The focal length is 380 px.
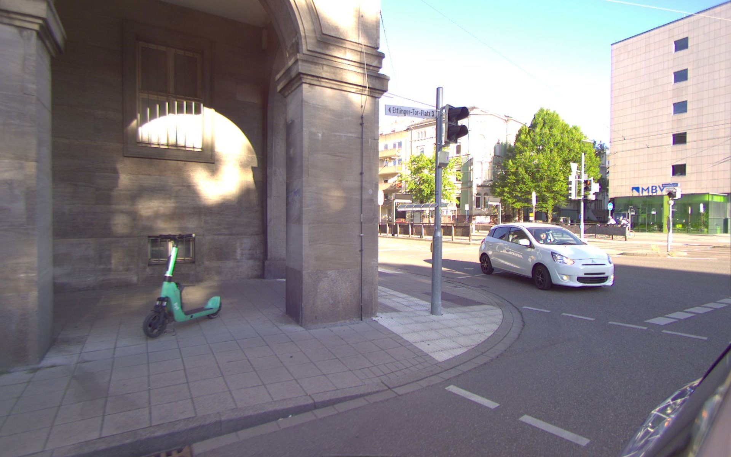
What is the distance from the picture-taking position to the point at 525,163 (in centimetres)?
4581

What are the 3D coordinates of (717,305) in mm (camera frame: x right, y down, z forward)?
(6356, 1400, 6737)

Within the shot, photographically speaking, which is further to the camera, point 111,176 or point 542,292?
point 542,292

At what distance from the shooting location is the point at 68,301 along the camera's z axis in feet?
18.9

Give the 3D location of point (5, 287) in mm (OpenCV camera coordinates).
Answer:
(-3281, 565, 3489)

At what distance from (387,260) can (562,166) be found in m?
42.4

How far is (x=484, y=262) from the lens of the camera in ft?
37.2

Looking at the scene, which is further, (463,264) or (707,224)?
(707,224)

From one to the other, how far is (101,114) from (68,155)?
879 millimetres

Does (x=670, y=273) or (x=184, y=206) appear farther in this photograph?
(x=670, y=273)

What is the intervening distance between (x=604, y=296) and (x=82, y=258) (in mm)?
9848

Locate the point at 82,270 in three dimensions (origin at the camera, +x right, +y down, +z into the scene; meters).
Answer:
(-4.84, 0.77, 6.58)

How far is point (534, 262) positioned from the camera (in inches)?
356

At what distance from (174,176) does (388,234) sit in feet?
73.3

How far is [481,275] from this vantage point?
1052 cm

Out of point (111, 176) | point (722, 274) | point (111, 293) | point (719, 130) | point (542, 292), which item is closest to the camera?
point (111, 293)

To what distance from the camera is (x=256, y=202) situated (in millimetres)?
8114

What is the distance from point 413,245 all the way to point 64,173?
1629 cm

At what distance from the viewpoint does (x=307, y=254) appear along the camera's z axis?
5028mm

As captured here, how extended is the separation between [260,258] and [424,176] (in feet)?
150

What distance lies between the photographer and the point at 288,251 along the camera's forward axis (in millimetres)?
5532

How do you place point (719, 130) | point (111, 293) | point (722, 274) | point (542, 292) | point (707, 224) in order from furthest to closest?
point (707, 224) > point (719, 130) > point (722, 274) > point (542, 292) > point (111, 293)

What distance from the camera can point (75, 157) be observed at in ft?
21.4
